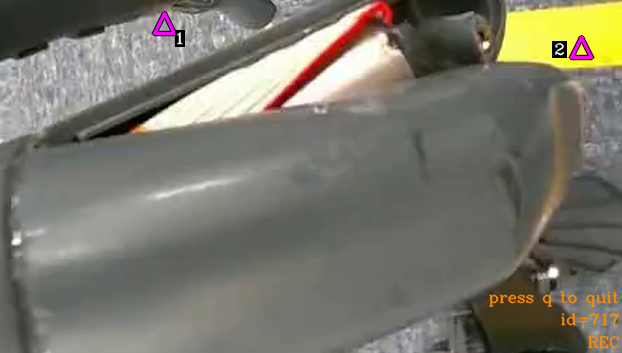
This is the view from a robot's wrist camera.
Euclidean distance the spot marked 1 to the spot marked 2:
55.8 centimeters.
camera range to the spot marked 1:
85.5 centimeters.
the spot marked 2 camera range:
60.0 centimeters.
